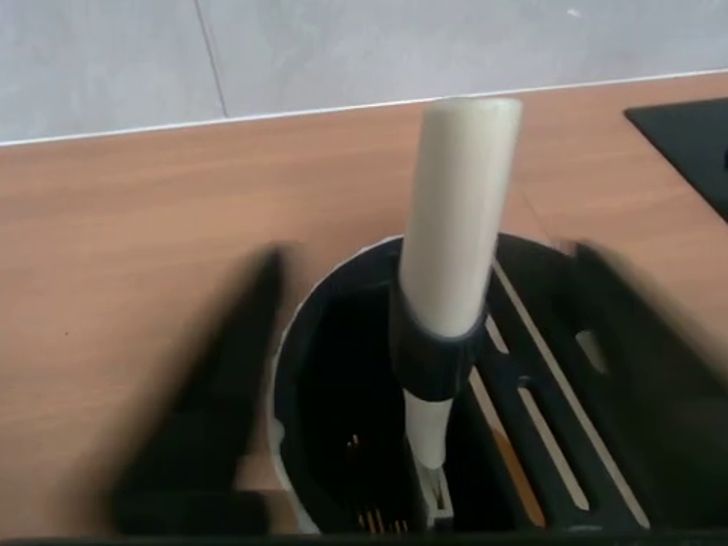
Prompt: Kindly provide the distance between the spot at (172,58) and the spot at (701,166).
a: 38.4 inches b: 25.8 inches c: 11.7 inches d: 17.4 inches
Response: b: 25.8 inches

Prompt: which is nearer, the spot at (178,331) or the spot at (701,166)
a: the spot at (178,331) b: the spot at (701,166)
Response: a: the spot at (178,331)

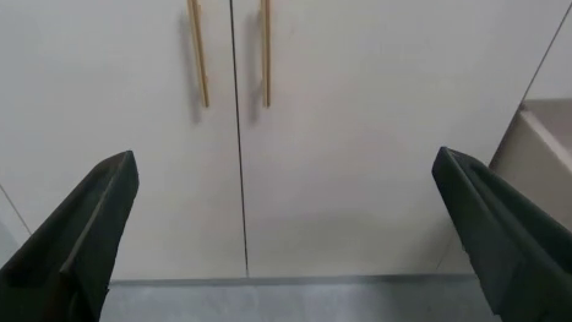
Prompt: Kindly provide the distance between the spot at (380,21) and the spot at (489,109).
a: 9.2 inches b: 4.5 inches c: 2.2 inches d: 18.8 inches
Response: a: 9.2 inches

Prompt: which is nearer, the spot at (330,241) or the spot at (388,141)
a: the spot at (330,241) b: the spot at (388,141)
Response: b: the spot at (388,141)

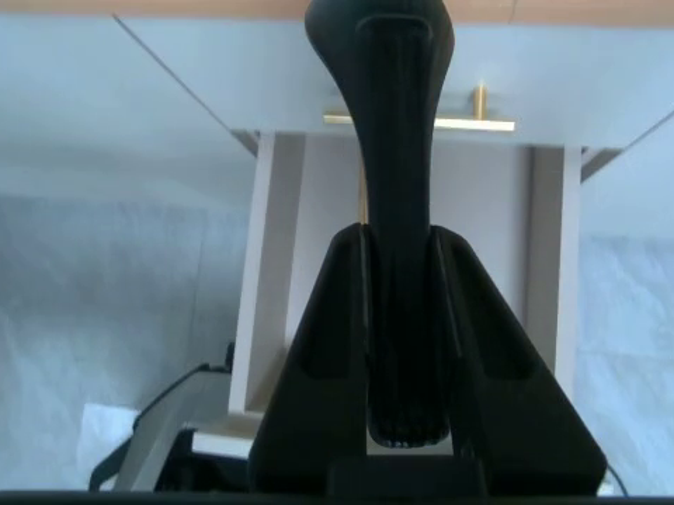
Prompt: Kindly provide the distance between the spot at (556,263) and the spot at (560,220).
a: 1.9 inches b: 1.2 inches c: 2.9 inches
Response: a: 1.9 inches

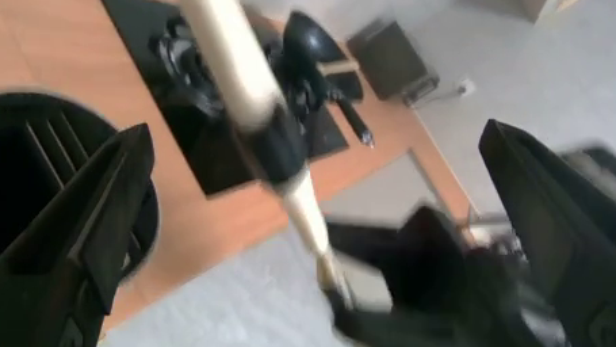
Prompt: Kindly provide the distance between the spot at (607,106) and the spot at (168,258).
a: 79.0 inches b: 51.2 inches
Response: a: 79.0 inches

